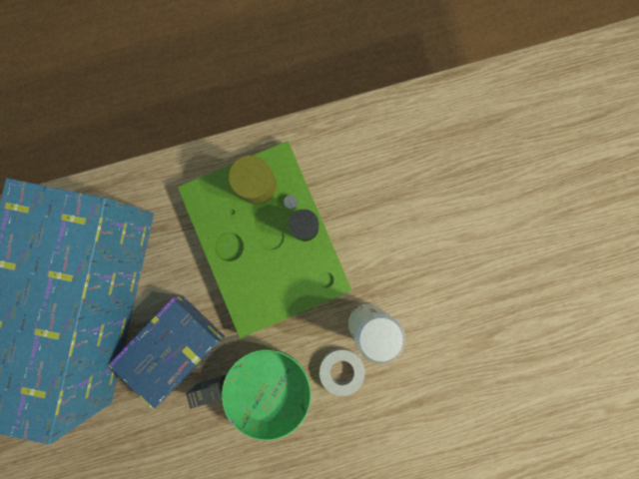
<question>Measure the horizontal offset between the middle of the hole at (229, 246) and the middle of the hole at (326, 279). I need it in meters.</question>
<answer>0.131 meters</answer>
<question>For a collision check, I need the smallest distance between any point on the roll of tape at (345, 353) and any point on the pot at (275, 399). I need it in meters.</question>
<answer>0.016 meters</answer>
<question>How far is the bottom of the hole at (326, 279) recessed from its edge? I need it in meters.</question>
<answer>0.006 meters</answer>
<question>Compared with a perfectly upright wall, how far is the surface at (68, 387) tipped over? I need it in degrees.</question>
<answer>0 deg</answer>
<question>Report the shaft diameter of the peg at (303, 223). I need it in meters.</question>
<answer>0.035 meters</answer>
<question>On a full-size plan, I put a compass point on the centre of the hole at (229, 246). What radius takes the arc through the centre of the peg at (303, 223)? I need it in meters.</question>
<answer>0.101 meters</answer>
